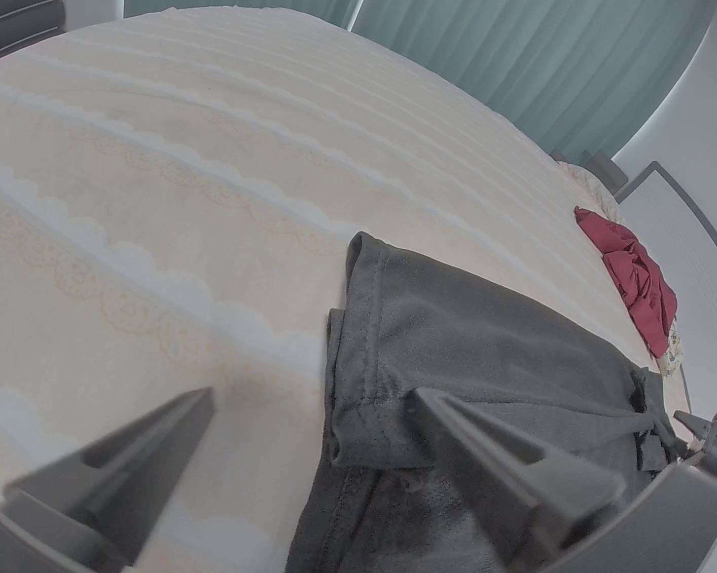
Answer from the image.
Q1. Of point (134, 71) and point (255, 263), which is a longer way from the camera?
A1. point (134, 71)

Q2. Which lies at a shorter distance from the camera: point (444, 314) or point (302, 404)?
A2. point (302, 404)

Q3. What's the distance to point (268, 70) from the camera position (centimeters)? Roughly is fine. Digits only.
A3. 24

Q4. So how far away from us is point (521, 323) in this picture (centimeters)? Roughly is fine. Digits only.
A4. 19

